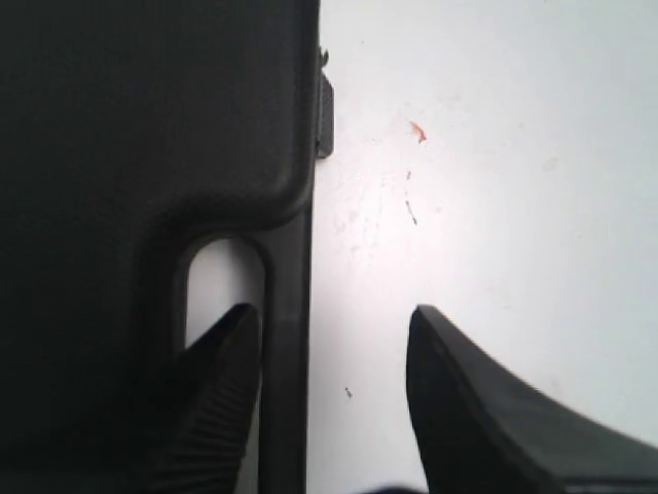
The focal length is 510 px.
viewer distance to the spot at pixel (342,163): 18.9 cm
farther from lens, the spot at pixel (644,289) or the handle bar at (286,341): the spot at pixel (644,289)
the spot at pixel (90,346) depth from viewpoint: 12.3 cm
